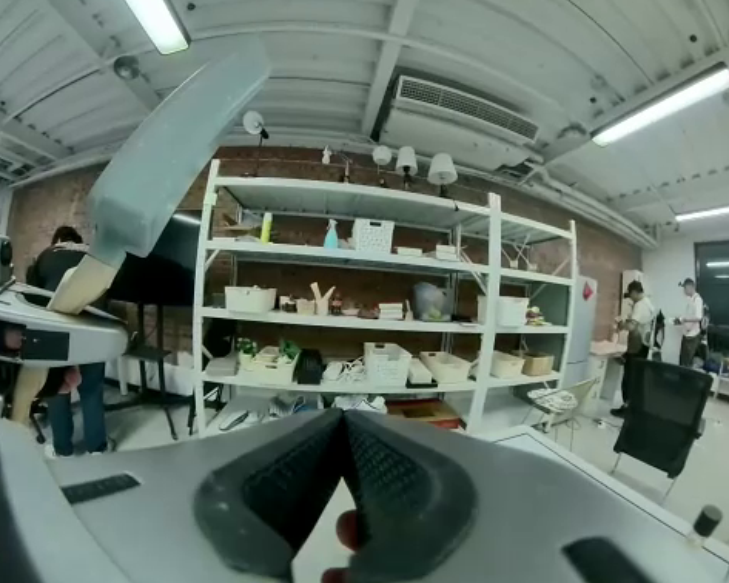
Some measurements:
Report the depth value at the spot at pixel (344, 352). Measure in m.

The spot at pixel (344, 352) sits 2.06 meters from the camera.

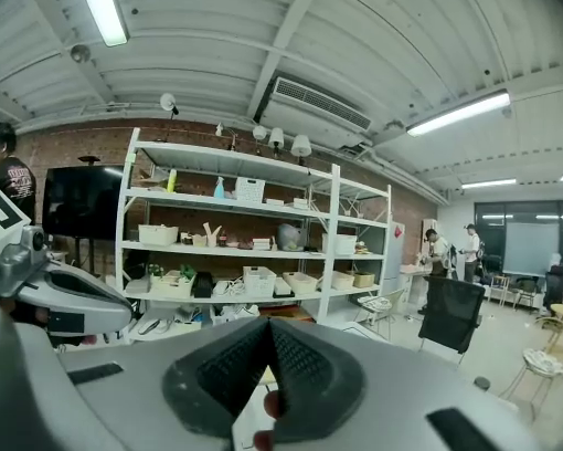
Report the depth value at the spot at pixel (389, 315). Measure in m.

The spot at pixel (389, 315) sits 2.33 meters from the camera.

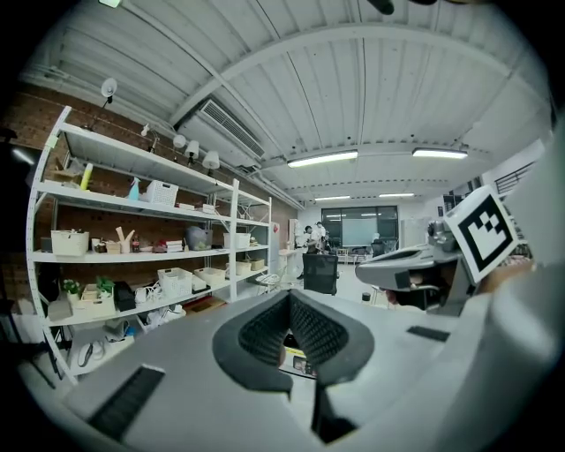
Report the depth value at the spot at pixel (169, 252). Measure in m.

The spot at pixel (169, 252) sits 1.02 meters from the camera.

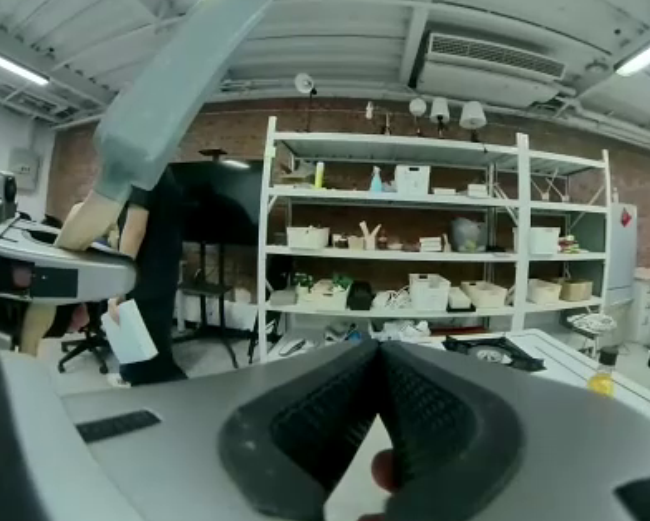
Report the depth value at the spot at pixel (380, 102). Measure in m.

The spot at pixel (380, 102) sits 2.20 meters from the camera.

